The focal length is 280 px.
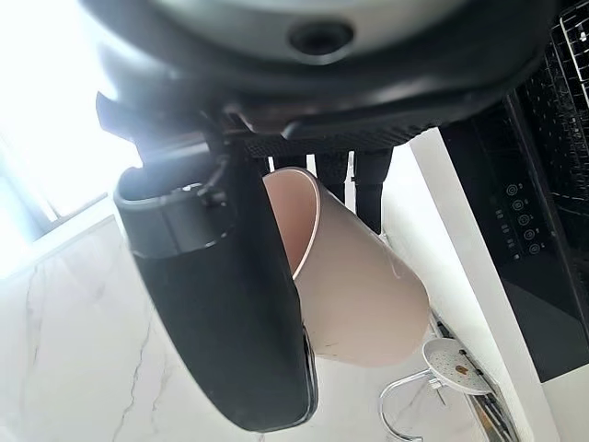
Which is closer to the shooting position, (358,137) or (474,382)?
(358,137)

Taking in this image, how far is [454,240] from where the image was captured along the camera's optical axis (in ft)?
1.131

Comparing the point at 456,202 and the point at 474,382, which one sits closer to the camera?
the point at 456,202

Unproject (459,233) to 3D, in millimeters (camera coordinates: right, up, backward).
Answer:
(206, -4, -345)

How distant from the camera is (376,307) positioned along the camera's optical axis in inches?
5.17

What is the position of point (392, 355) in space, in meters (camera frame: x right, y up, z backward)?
(0.052, -0.066, -0.146)

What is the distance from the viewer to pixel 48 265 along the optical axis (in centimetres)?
92.7

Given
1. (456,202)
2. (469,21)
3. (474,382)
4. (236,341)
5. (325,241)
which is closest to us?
(469,21)

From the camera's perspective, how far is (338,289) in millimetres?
116

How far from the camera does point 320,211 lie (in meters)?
0.113

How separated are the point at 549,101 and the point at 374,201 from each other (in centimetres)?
37.7

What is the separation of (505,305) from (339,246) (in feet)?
1.214

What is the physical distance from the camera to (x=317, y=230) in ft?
0.357

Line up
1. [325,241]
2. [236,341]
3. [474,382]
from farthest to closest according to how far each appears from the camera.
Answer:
[474,382] → [325,241] → [236,341]

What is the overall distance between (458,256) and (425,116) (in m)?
0.352

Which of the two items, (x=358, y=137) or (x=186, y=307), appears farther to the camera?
(x=358, y=137)

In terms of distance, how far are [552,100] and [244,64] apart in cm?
47.5

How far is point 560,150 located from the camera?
0.362 metres

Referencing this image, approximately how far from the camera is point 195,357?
0.066 m

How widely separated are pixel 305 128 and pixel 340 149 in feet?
0.150

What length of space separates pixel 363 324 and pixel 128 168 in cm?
11.2

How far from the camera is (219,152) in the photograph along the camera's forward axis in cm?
5.4

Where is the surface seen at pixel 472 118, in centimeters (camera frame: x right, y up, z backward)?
(22.6, 14.1, -35.1)
